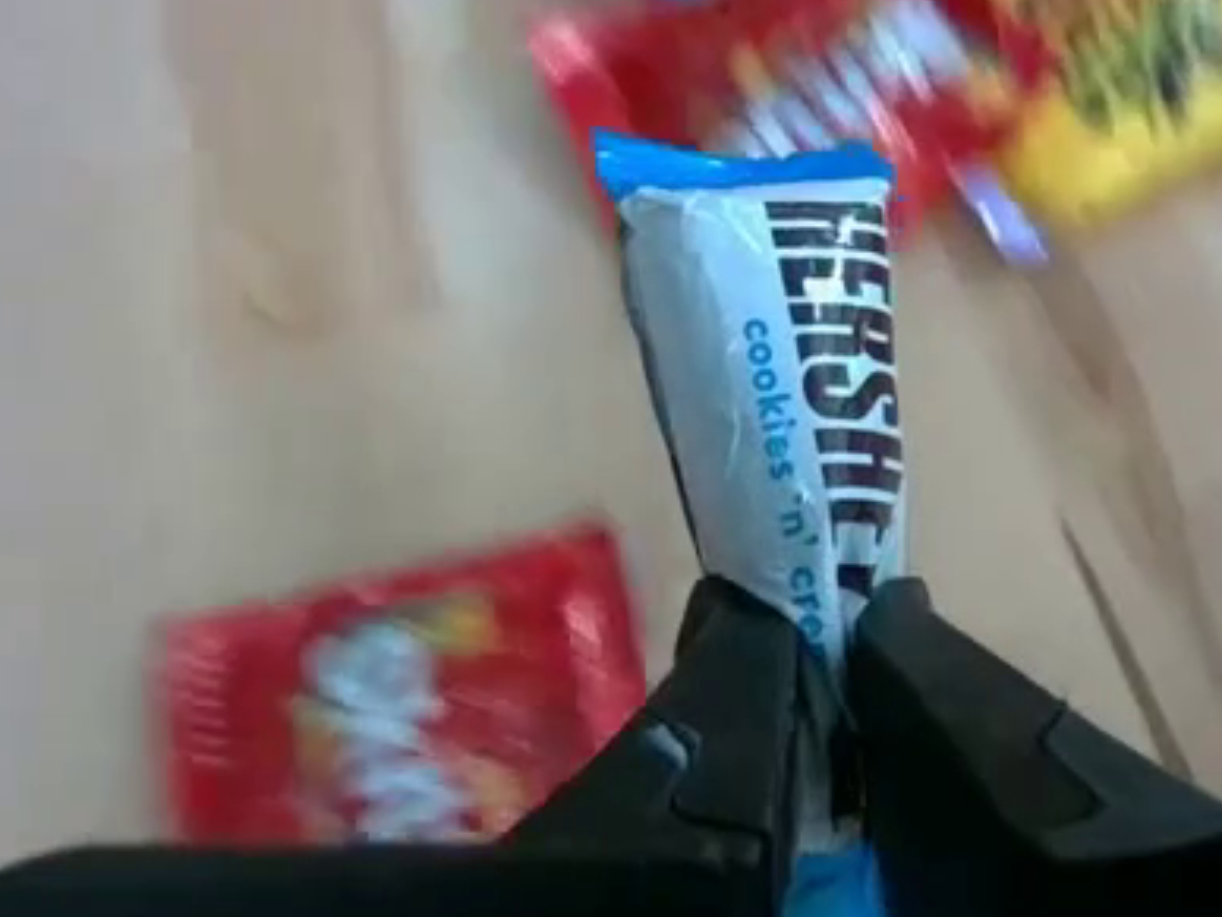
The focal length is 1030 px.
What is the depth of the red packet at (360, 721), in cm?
14.7
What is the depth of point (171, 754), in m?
0.147
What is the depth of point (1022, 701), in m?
0.076
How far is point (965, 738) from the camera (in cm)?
7.0
